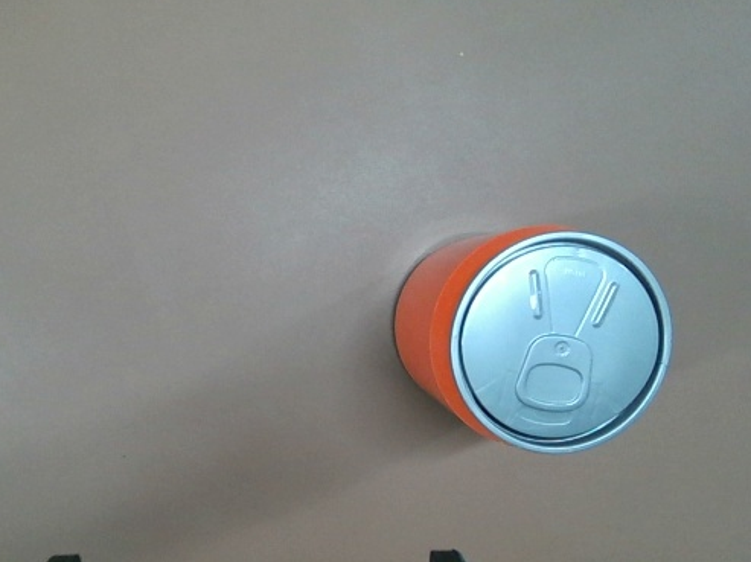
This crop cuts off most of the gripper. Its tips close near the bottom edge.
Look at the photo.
To be level with the can located at 533,329, the gripper must still advance 0.274 m.
Centering the claw on the can located at 533,329 means moving it 0.188 m to the right and 0.041 m up.
